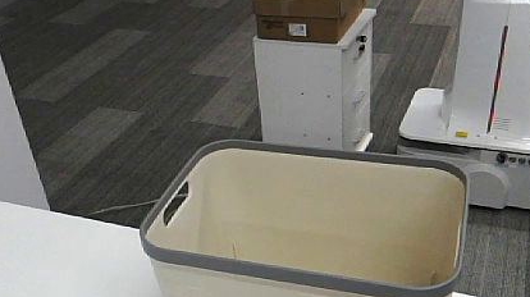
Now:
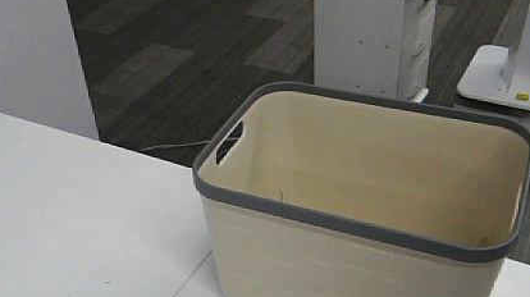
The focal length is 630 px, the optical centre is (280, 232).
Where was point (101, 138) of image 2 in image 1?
[51, 206]
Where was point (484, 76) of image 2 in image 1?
[424, 117]
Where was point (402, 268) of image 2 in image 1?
out of view
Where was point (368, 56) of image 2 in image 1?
[311, 106]
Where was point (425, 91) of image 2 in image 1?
[370, 135]
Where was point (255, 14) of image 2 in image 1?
[199, 73]
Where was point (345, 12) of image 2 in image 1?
[285, 66]
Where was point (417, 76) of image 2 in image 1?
[360, 121]
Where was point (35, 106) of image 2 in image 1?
out of view
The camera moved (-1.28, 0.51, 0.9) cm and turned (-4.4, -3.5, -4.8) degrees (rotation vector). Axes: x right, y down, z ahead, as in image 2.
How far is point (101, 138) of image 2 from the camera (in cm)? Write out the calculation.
Same point in image 1: (51, 206)
Lens distortion: small
Without the rotation = (51, 206) rotated by (4.4, 3.5, 4.8) degrees = (97, 141)
Parallax in x = 97 - 101 = -4 px, too small to triangulate
Depth ≈ 250.3 cm
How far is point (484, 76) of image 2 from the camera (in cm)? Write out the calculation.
Same point in image 1: (424, 117)
Lens distortion: small
Without the rotation = (424, 117) rotated by (4.4, 3.5, 4.8) degrees = (479, 78)
Parallax in x = 479 - 484 = -5 px, too small to triangulate
Depth ≈ 231.7 cm
